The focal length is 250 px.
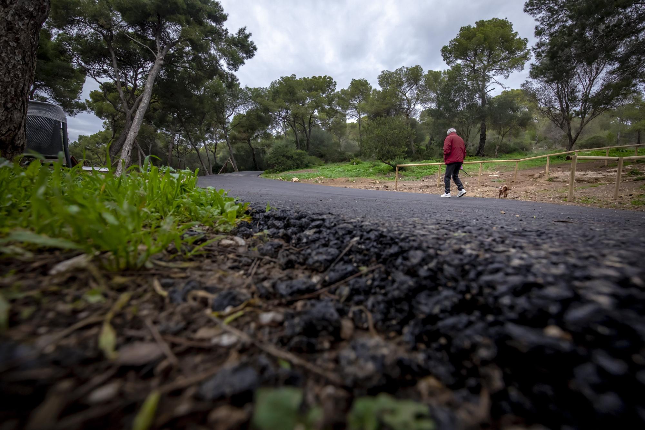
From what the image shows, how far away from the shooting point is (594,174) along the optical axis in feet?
32.1

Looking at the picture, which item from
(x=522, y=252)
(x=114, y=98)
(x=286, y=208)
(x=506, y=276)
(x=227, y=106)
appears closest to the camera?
(x=506, y=276)

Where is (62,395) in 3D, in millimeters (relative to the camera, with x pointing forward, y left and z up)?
(483, 511, -356)

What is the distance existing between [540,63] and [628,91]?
195 inches

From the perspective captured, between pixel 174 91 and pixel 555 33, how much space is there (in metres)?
22.9

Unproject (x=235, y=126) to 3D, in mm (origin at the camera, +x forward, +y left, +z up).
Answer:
(27703, 9815, 9942)

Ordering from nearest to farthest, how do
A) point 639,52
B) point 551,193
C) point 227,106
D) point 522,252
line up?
point 522,252 < point 551,193 < point 639,52 < point 227,106

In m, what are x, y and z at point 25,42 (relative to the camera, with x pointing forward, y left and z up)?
(2.48, 3.00, 1.75)

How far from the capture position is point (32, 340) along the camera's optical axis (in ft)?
1.94

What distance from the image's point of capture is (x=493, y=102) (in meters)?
22.2

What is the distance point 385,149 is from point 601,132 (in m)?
35.6

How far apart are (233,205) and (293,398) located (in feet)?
5.80

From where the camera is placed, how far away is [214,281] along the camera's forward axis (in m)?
1.09

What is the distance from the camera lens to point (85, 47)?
12.8m

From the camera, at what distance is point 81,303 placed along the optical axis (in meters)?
0.76

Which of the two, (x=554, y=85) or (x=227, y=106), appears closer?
(x=554, y=85)

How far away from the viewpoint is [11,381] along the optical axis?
49 cm

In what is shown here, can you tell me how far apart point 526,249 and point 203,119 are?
83.4 feet

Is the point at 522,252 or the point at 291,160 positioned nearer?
the point at 522,252

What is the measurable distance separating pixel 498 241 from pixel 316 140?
3184 centimetres

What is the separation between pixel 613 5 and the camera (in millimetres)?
9570

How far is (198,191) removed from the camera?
2.47 metres
